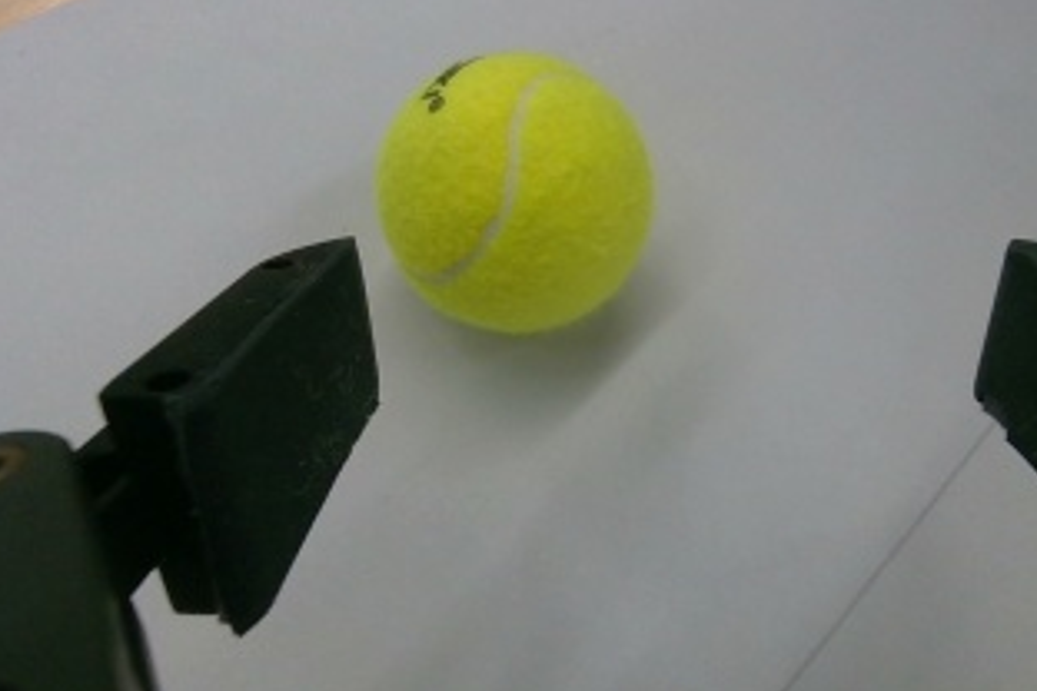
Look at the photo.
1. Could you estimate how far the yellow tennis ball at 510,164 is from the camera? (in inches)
About 5.7 inches
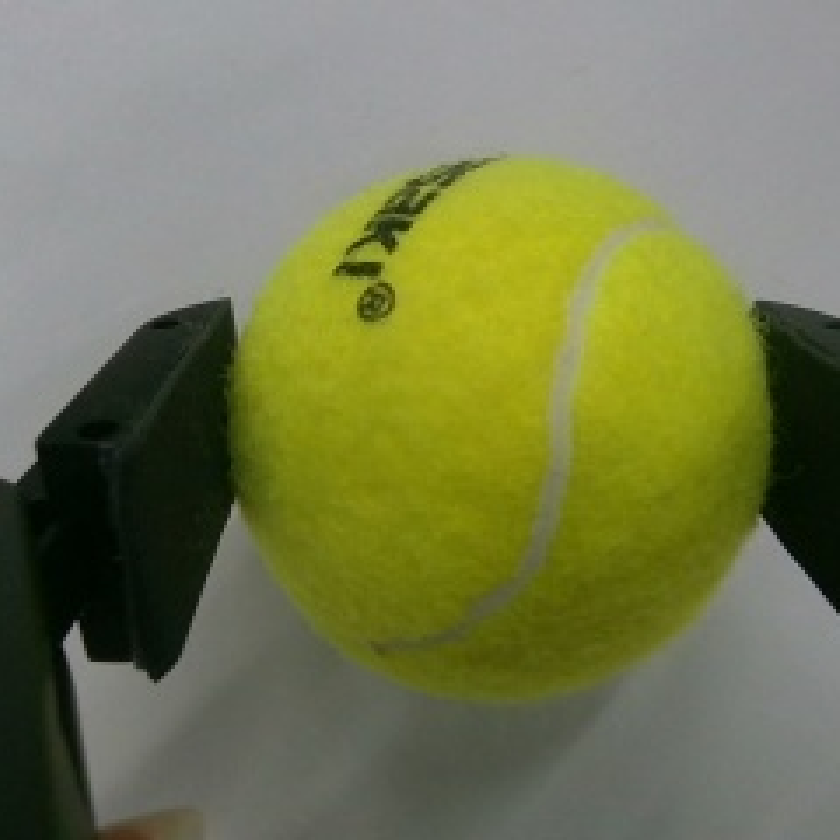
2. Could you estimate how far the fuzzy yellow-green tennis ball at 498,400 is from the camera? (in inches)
About 3.0 inches
